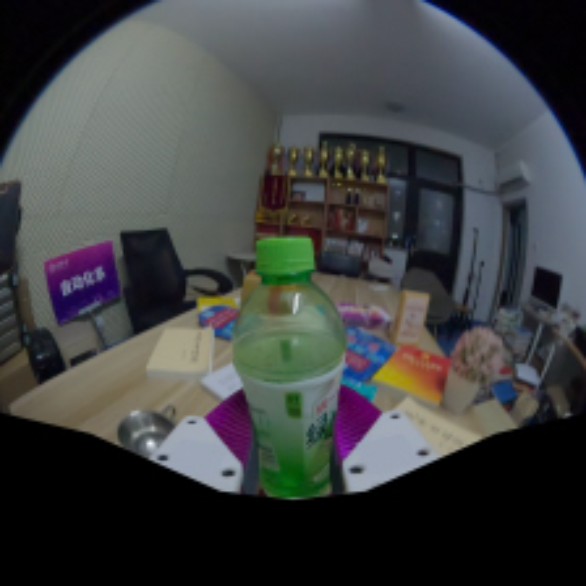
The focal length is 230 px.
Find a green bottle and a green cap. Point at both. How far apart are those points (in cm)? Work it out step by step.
Green bottle: pixel (289, 336), depth ≈ 8.8 cm
Green cap: pixel (278, 257), depth ≈ 9.5 cm
Difference in the image plane ≈ 3.2 cm
Depth difference = 9.5 - 8.8 = 0.7 cm
Distance = √(difference in the image plane² + depth difference²) = √(3.2² + 0.7²) = 3.3 cm
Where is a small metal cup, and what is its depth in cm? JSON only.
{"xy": [142, 432], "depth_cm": 18.7}
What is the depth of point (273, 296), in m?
0.096
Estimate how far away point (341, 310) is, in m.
0.703
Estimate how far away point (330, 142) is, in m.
2.772
